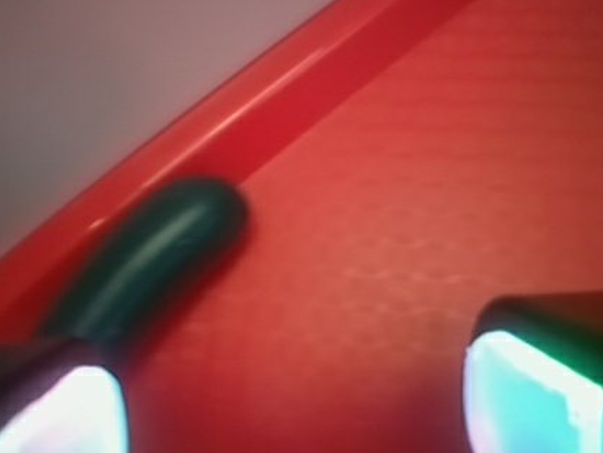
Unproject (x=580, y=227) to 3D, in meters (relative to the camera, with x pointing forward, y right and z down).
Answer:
(0.118, 0.071, 0.001)

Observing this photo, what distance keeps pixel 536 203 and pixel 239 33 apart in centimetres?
9.9

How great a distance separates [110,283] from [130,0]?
3.87 inches

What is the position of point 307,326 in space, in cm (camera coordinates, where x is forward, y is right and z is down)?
(11.8, 0.2, 2.5)

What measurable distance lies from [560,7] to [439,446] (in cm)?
12.9

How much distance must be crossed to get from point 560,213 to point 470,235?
24 mm

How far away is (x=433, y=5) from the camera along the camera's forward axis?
13.7 cm

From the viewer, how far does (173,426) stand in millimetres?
115

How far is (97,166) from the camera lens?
0.135 metres

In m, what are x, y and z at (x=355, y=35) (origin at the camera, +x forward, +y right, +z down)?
(0.134, 0.016, -0.056)

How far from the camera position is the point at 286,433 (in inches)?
4.43

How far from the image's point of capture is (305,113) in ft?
0.436

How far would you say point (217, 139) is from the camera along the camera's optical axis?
0.424 ft

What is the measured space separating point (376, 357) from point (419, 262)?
0.085ft

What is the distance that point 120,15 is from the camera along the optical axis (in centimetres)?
14.9

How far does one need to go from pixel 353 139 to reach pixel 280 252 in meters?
0.037

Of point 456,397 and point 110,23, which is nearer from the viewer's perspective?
point 456,397

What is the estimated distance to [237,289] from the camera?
0.401ft

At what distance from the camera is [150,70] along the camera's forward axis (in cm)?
14.2

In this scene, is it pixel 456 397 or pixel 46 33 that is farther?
pixel 46 33
